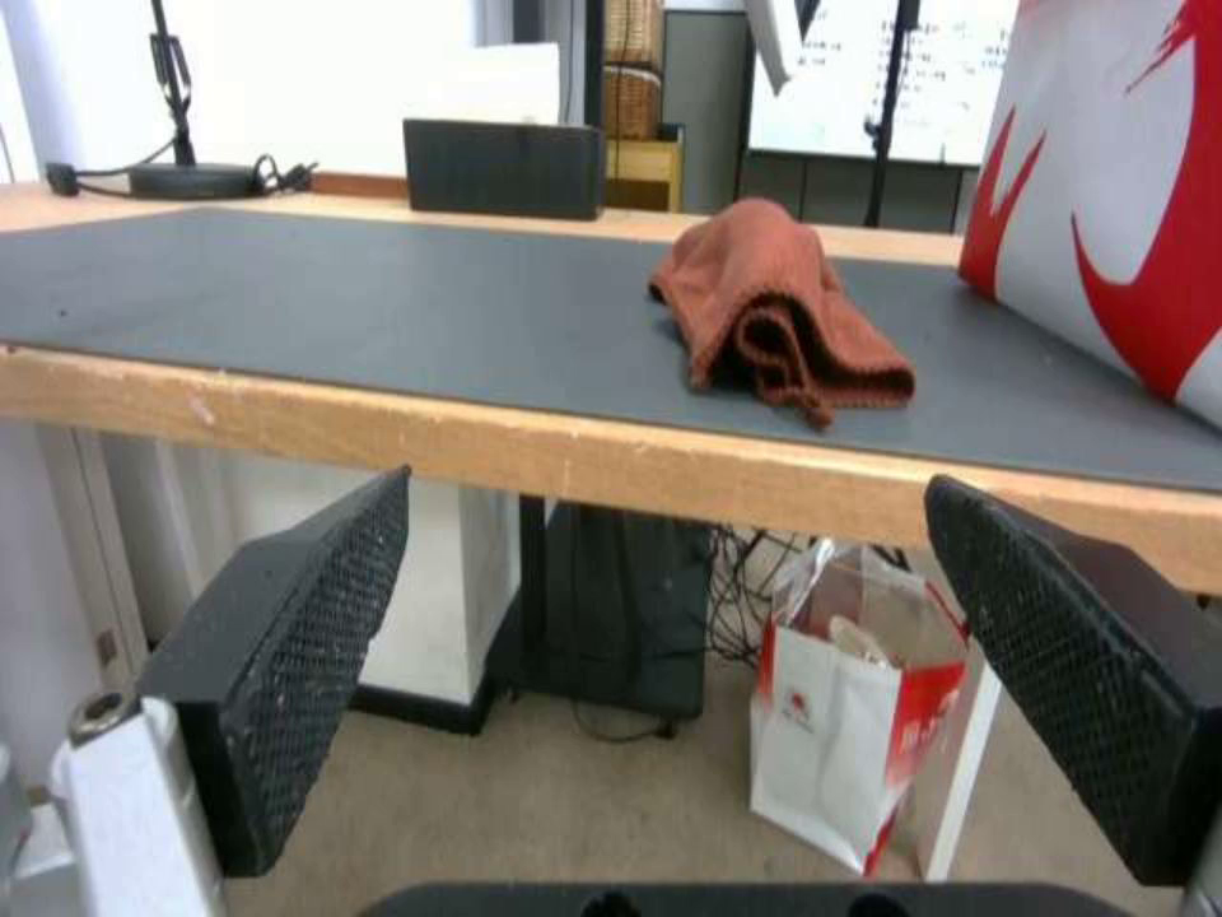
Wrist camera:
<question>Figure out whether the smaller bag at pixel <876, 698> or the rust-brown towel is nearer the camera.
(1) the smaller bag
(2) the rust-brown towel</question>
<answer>2</answer>
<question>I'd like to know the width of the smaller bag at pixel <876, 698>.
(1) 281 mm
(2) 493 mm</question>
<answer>1</answer>
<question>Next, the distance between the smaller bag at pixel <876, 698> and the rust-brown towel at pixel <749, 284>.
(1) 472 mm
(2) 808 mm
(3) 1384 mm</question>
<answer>2</answer>
